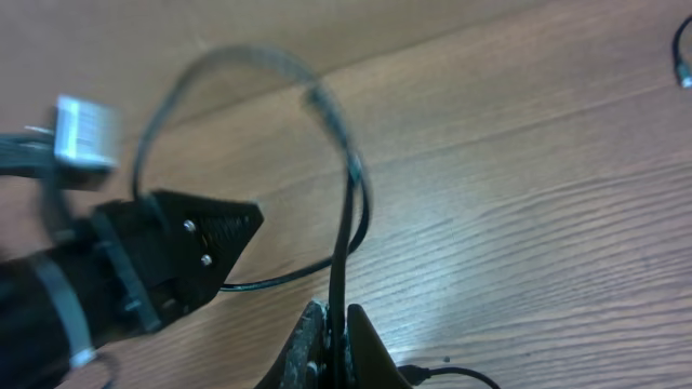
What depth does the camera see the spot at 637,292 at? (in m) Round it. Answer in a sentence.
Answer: The distance between the lens and the spot at 637,292 is 0.34 m.
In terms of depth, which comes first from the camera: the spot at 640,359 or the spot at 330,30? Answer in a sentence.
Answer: Of the spot at 330,30 and the spot at 640,359, the one nearer the lens is the spot at 640,359.
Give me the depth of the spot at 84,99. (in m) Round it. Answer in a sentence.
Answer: The range from the camera to the spot at 84,99 is 0.47 m.
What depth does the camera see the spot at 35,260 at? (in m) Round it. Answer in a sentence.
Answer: The z-distance from the camera to the spot at 35,260 is 0.16 m.
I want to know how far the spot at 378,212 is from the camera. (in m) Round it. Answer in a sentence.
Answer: The distance from the camera to the spot at 378,212 is 0.43 m.
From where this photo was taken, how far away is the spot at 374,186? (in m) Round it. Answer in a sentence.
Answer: The camera is separated from the spot at 374,186 by 0.44 m.
